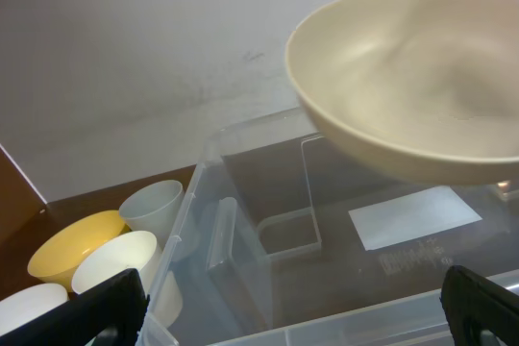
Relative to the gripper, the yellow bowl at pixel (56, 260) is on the left.
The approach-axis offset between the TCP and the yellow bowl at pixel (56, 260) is 0.239 meters.
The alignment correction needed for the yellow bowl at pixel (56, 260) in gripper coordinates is 0.313 meters to the left and 0.206 meters down.
